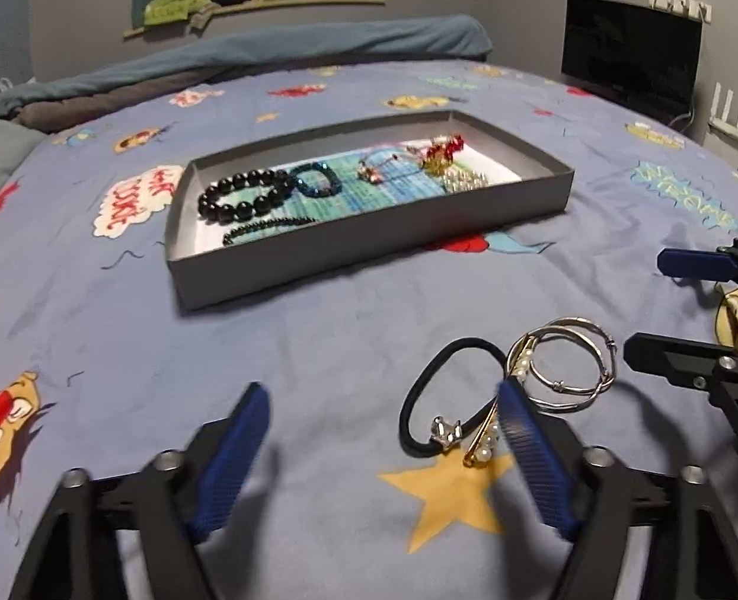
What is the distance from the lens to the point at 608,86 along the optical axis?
3.796 ft

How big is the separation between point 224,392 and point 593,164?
429 millimetres

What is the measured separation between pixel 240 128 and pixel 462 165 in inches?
13.62

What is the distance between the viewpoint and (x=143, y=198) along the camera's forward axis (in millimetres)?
314

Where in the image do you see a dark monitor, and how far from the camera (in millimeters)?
(630,52), 962 millimeters

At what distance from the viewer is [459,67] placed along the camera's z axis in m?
0.915

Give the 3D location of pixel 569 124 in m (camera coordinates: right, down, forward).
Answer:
(0.323, -0.284, 0.476)

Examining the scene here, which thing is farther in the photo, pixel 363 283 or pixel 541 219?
pixel 541 219

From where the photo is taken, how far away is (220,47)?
2.791ft

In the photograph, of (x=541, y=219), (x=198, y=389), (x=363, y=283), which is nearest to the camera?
(x=198, y=389)

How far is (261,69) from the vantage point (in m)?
0.928

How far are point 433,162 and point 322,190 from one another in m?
0.118

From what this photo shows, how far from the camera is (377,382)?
0.157m

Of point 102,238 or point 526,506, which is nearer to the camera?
point 526,506

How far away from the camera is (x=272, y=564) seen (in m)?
0.098

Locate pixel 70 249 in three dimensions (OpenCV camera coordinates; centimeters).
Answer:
(-27.7, -4.4, 25.2)

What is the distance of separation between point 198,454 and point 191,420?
0.079 m

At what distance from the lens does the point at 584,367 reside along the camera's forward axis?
0.150 meters
